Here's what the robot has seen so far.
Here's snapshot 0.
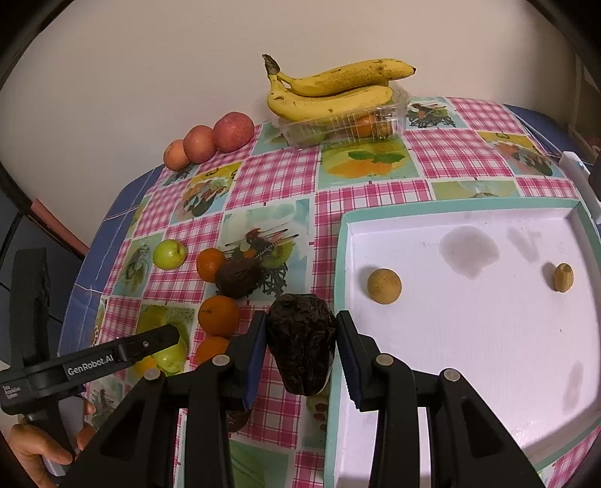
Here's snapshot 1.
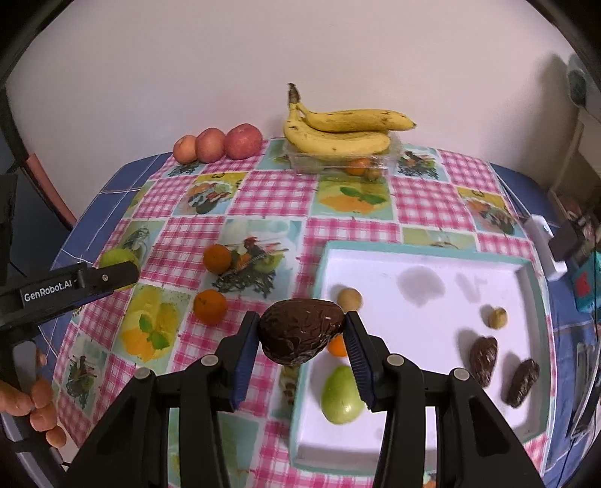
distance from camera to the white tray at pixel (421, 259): 241mm
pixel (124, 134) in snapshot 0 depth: 427mm
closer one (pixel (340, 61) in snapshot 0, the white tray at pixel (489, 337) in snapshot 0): the white tray at pixel (489, 337) in snapshot 0
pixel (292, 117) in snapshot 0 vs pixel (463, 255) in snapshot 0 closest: pixel (463, 255) in snapshot 0
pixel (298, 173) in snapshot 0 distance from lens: 272mm
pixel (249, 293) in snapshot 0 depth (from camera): 215mm
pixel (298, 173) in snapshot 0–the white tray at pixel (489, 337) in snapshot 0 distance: 265mm
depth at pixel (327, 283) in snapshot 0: 195mm
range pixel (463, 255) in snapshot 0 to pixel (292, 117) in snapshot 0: 245mm
